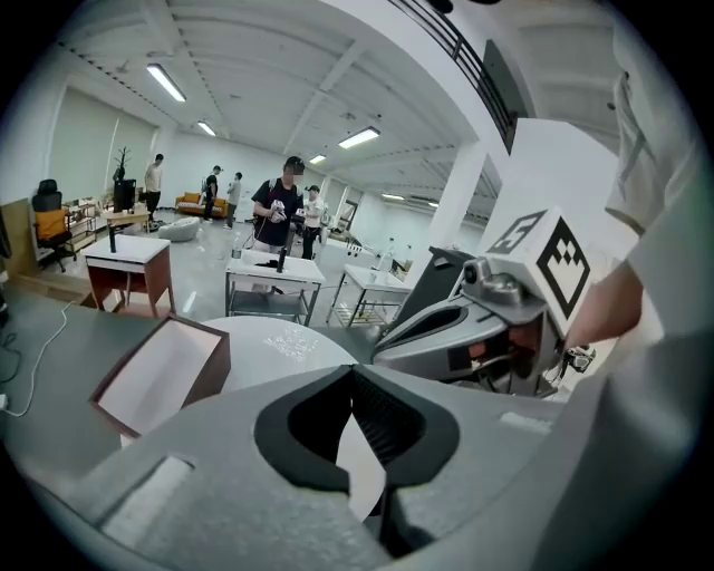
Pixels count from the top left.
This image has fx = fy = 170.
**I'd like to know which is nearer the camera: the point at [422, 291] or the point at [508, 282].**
The point at [508, 282] is closest.

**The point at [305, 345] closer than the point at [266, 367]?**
Nope.

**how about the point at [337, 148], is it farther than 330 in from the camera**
Nope.

